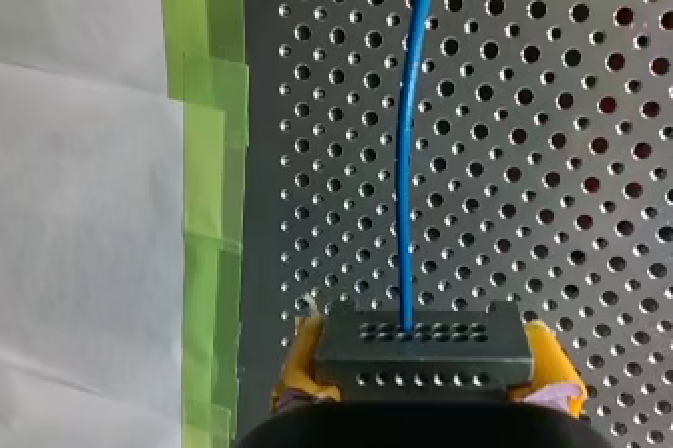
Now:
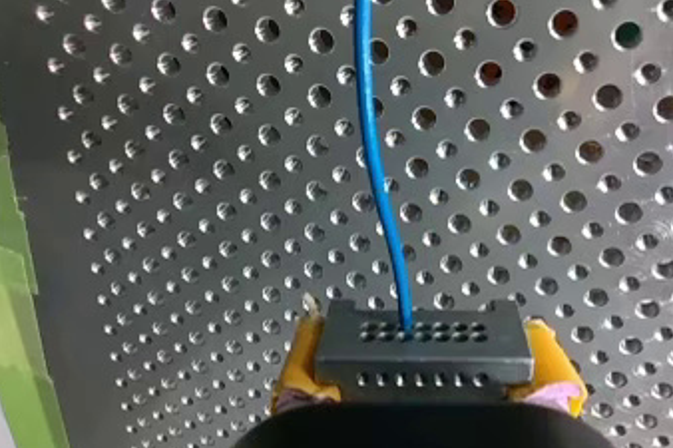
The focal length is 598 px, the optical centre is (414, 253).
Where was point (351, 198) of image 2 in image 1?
hidden
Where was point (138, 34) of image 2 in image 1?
[344, 269]
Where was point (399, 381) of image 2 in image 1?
moved
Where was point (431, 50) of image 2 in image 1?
[533, 278]
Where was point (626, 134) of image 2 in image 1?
[663, 326]
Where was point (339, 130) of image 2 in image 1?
hidden
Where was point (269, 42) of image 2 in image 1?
[429, 273]
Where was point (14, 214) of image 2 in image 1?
[232, 381]
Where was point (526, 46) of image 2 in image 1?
[593, 275]
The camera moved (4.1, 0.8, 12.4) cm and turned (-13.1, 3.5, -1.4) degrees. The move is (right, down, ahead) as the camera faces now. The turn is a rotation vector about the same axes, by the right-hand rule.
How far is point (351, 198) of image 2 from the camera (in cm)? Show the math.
In image 1: hidden, so can't triangulate
Estimated depth ≈ 24.4 cm
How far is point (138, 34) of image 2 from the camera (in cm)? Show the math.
In image 1: (344, 269)
Lens distortion: small
Corrected for the turn = (344, 269) rotated by (13.1, -3.5, 1.4) degrees = (306, 128)
Disparity in x = 306 - 138 = 168 px
Pixels from centre = 306 - 414 = -108 px
Depth = (focal length · move right - pixels from centre · move ahead) / disparity = (598 · 4.1 - (-108) · 12.4) / 168 = (2451.8 - (-1339.2)) / 168 = 3791 / 168 = 22.6 cm
